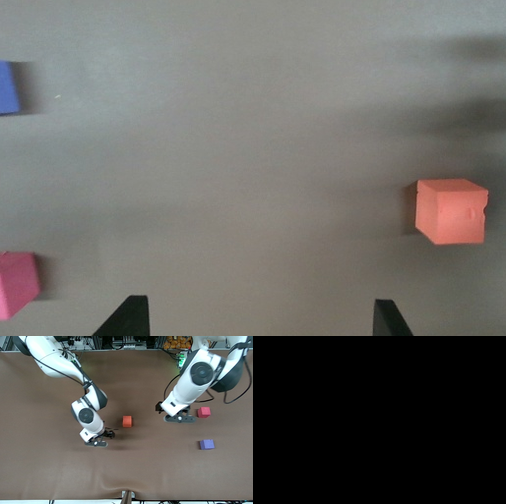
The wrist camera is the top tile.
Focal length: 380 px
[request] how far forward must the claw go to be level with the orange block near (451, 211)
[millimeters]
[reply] 263 millimeters
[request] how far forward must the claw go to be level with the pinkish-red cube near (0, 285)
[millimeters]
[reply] 265 millimeters
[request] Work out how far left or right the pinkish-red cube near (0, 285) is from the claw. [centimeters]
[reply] Left 31.9 centimeters
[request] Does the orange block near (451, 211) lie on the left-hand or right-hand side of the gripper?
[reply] Right
